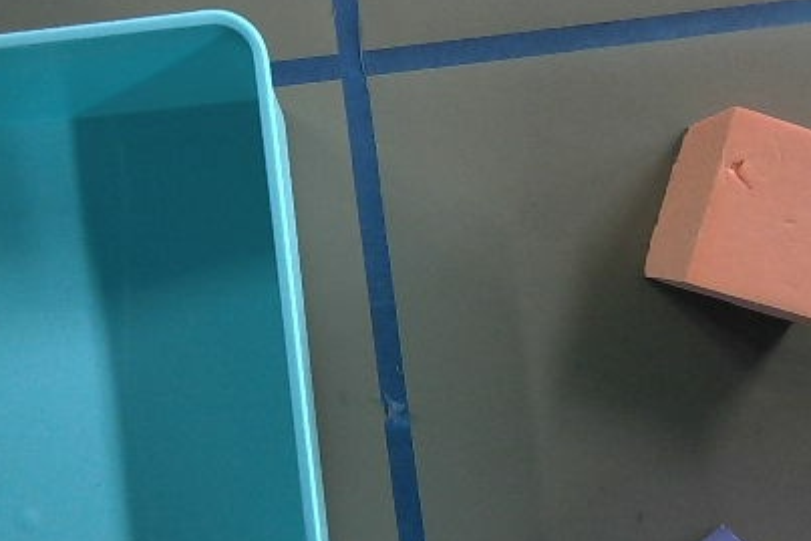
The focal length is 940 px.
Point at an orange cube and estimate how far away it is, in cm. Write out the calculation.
Pixel: (781, 212)
Edge pixels: (752, 306), (806, 129)
Apparent size = √((806 − 752)² + (306 − 129)²) = 185 px
Actual size ≈ 6.1 cm
Distance from the camera = focal length × actual size / apparent size = 940 × 6.1 / 185 = 31.0 cm
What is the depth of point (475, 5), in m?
0.367
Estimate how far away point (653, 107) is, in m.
0.368
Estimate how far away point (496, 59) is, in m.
0.368
